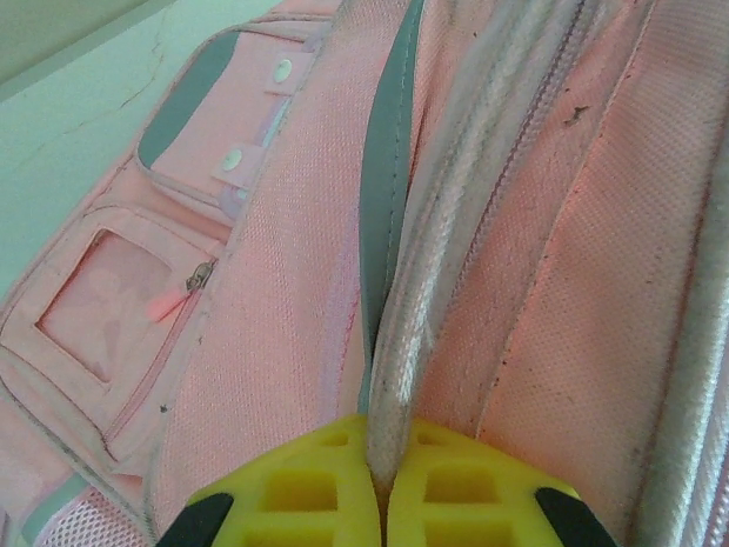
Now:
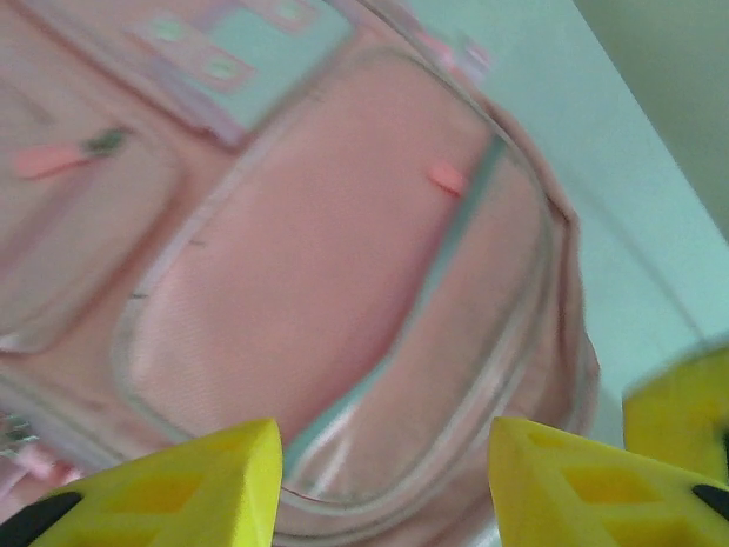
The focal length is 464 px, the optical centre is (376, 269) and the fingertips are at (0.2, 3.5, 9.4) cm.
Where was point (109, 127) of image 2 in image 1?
[204, 262]
